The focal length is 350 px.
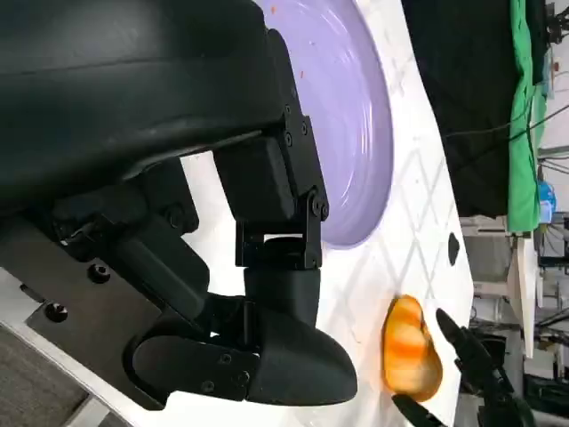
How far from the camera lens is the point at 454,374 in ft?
1.95

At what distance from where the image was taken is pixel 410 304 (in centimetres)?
39.5

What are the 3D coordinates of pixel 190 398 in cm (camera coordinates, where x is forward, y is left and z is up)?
(18.4, 5.2, -9.8)

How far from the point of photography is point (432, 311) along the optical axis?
1.702 ft

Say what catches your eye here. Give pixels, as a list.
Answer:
- plate [356, 116]

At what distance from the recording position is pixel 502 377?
329mm

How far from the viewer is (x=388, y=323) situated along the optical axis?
37.9 centimetres

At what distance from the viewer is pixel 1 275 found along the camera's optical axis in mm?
128

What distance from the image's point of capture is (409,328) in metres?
0.37

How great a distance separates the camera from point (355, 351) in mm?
332
